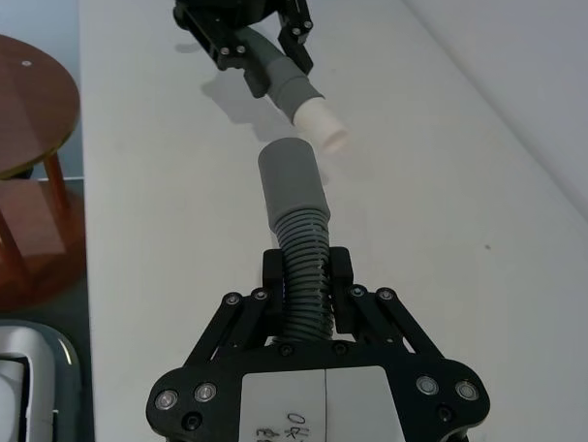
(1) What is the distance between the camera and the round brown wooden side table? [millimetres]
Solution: Approximately 709 millimeters.
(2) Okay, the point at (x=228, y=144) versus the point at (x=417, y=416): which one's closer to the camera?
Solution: The point at (x=417, y=416).
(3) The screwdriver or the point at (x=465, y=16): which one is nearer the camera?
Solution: No screwdriver visible.
